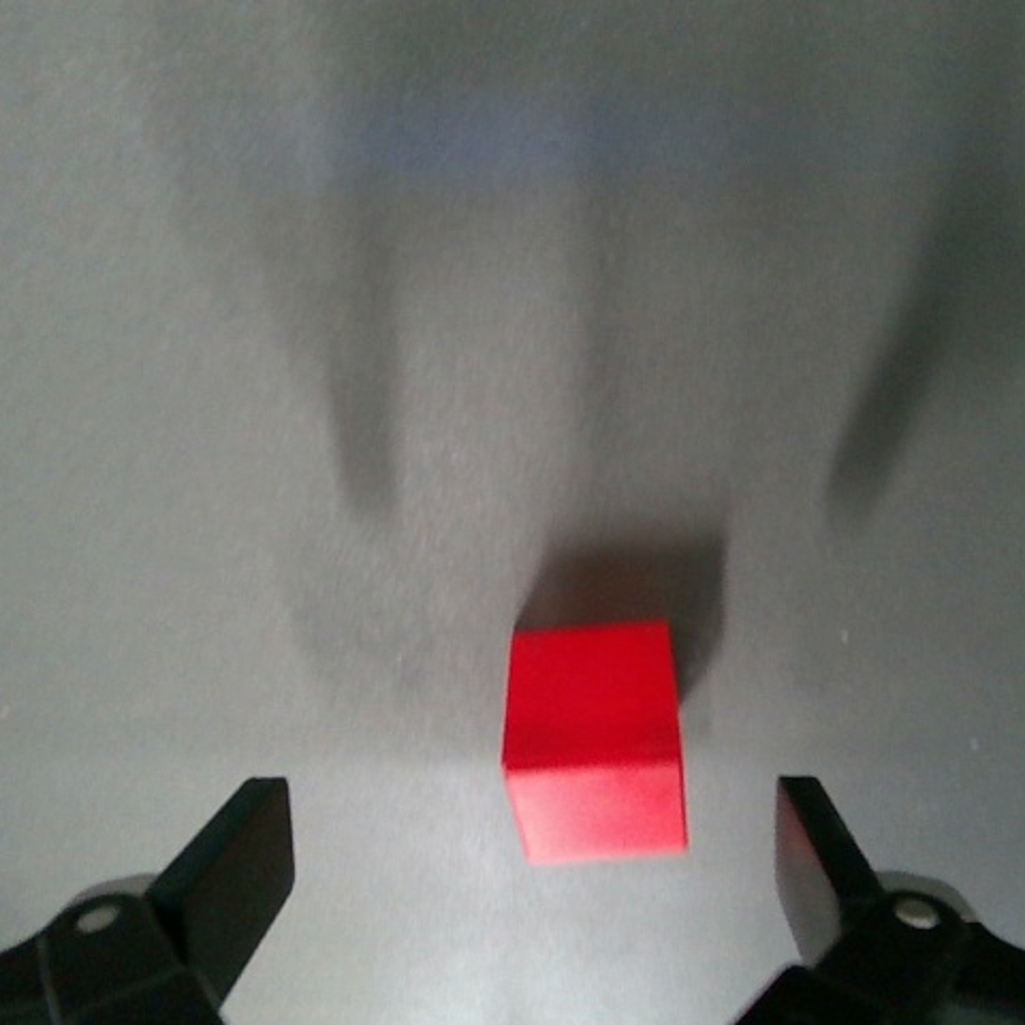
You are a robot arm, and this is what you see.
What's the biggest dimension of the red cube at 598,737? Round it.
around 5 centimeters
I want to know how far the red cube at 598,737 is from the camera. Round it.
Roughly 16 centimeters from the viewpoint.
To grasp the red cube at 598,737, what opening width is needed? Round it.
It measures about 3 centimeters.
